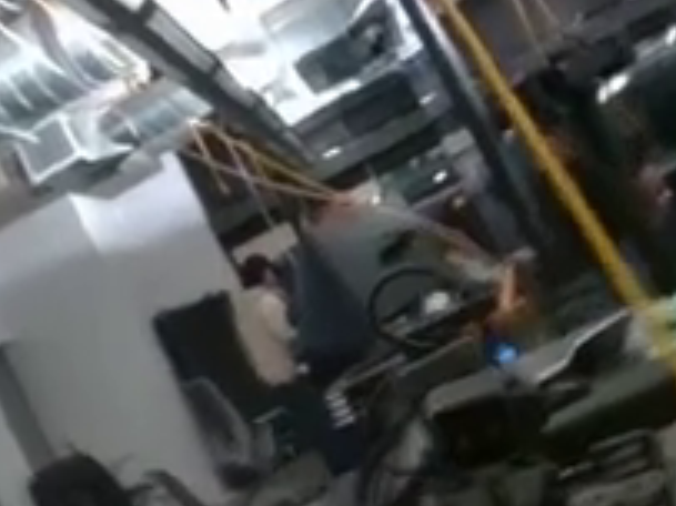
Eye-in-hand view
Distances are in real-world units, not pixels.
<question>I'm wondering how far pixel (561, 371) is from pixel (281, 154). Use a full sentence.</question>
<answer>The vector from pixel (281, 154) to pixel (561, 371) has a length of 13.0 ft.</answer>
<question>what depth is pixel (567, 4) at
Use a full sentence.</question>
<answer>Pixel (567, 4) sits 19.0 ft from the camera.</answer>
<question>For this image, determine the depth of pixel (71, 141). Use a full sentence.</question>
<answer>The picture puts pixel (71, 141) at a depth of 17.4 ft.</answer>
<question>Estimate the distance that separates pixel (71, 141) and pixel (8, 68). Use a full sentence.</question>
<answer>The segment joining pixel (71, 141) and pixel (8, 68) has a length of 1.6 ft.</answer>
